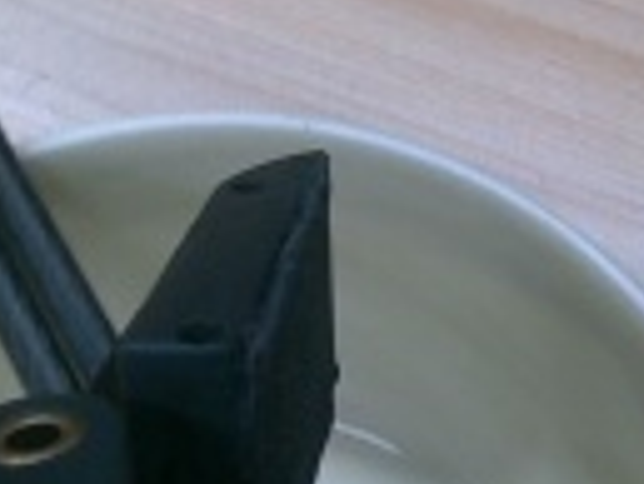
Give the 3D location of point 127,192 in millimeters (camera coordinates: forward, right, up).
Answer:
(133, -23, 6)

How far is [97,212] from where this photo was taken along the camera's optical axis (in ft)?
0.441

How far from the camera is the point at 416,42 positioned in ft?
0.710

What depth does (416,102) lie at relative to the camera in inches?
8.31

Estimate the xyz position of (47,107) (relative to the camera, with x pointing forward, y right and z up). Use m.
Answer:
(0.213, -0.051, 0.026)

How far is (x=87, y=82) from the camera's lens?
21.5cm

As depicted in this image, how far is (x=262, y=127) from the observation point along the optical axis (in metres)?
0.129

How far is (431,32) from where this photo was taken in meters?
0.217

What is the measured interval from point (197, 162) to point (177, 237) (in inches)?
0.46

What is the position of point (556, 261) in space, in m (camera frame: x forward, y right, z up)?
(0.123, 0.027, -0.002)

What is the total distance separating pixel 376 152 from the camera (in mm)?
128

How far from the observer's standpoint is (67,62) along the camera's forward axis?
217 millimetres

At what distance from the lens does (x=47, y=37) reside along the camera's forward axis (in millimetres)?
220
